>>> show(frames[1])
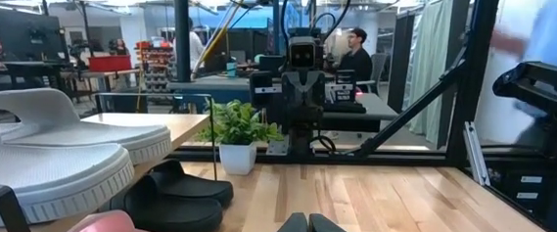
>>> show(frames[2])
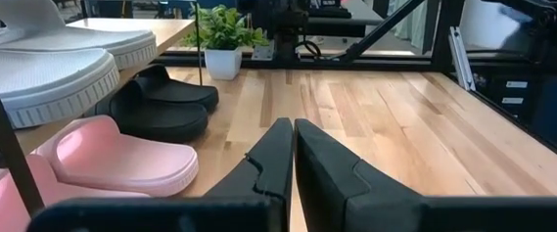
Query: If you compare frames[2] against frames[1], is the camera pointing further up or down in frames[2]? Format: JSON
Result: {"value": "down"}
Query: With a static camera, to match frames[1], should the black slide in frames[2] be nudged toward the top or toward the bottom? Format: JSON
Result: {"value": "toward the bottom"}
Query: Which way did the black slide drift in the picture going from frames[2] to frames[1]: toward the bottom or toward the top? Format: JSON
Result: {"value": "toward the bottom"}
